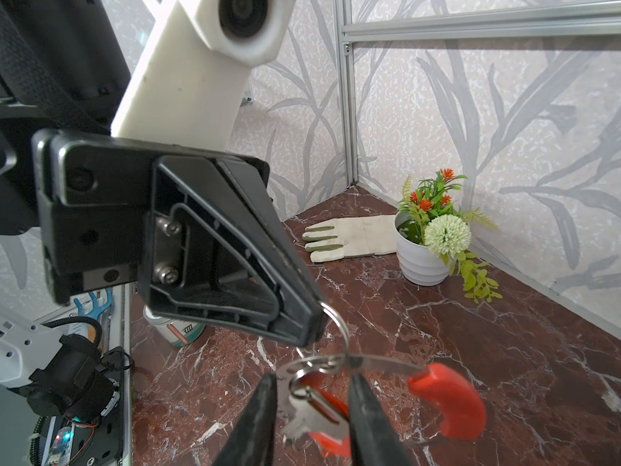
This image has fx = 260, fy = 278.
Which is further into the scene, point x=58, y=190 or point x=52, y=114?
point x=52, y=114
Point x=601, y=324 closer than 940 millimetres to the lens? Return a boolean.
true
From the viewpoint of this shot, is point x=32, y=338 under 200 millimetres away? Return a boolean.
false
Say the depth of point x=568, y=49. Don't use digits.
three hundred sixty-seven millimetres
